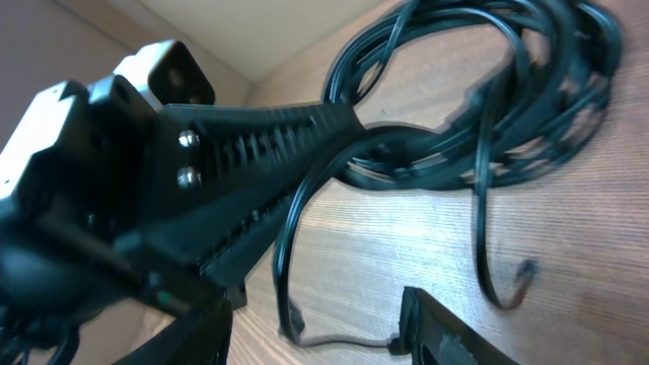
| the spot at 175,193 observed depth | 11 centimetres |
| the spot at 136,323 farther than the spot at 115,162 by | 61 centimetres |
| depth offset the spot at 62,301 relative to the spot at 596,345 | -6 centimetres |
